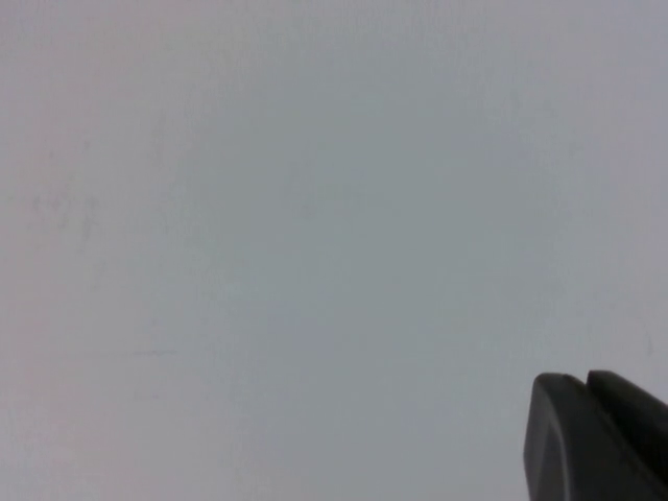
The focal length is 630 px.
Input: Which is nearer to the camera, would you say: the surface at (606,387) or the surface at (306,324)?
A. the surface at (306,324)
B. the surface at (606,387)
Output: B
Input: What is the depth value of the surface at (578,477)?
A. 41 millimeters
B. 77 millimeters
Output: B
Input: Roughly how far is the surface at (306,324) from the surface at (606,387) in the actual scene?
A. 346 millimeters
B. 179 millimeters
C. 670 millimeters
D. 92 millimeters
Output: A
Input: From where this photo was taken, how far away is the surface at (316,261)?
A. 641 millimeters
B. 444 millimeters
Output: B
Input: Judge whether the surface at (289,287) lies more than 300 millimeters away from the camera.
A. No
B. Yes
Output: B
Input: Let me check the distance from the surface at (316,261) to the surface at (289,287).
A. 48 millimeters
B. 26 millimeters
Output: B
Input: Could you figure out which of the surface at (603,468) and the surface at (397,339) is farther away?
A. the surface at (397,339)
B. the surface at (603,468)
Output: A
